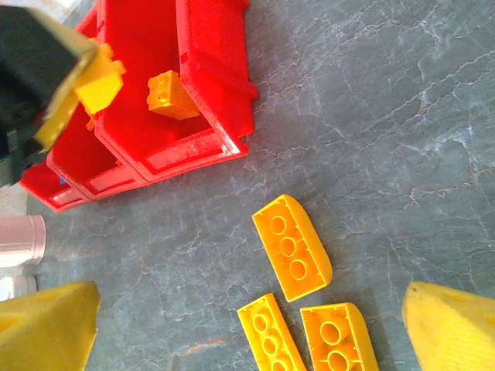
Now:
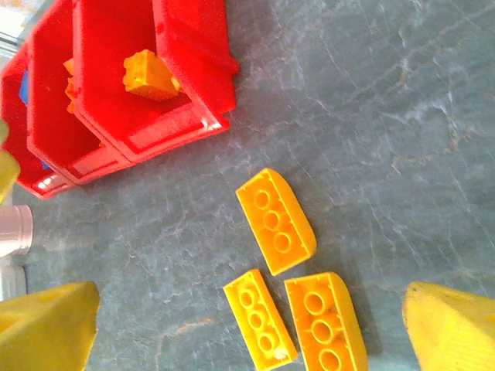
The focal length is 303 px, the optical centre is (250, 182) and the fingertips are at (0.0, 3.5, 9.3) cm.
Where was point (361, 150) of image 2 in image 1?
[379, 179]
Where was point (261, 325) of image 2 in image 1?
[275, 351]
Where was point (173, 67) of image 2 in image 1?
[195, 95]
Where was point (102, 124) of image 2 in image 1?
[121, 144]
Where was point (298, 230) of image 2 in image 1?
[314, 258]
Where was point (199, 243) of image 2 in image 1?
[213, 263]
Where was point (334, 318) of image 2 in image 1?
[351, 349]
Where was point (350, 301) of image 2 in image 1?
[366, 332]
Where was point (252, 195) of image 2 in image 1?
[268, 220]
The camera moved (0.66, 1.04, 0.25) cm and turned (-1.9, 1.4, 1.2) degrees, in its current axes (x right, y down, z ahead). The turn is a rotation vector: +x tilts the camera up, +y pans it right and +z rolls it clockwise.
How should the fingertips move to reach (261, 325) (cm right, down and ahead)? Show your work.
Same point in image 1: (275, 351)
Lens distortion: small, but there's too little parallax to triangulate reliably
Depth ≈ 21.0 cm
Right of the camera = (x - centre x) * depth / focal length = (261 - 250) * 21.0 / 303 = 0.8 cm
Down from the camera = (y - centre y) * depth / focal length = (325 - 182) * 21.0 / 303 = 9.9 cm
Offset = (right, down, depth) - fingertips = (0.8, 9.9, 21.0) - (0.0, 3.5, 9.3) = (0.8, 6.4, 11.7) cm
Between the fingers? no
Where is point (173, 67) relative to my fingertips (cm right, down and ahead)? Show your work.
Same point in image 1: (195, 95)
Lens distortion: small
With the camera's turn undone = (195, 95) rotated by (1.9, -1.4, -1.2) degrees = (185, 85)
Shift in y = 85 - 67 = 18 px
Pixels from centre = 85 - 182 = -97 px
Depth = (focal length * move down - pixels from centre * move ahead) / shift = (303 * 1.04 - (-97) * 0.25) / 18 = (315.12 - (-24.25)) / 18 = 339.37 / 18 = 18.9 cm
Right of the camera = (x - centre x) * depth / focal length = (173 - 250) * 18.9 / 303 = -4.8 cm
Down from the camera = (y - centre y) * depth / focal length = (67 - 182) * 18.9 / 303 = -7.2 cm
Offset = (right, down, depth) - fingertips = (-4.8, -7.2, 18.9) - (0.0, 3.5, 9.3) = (-4.8, -10.7, 9.6) cm
Between the fingers? no
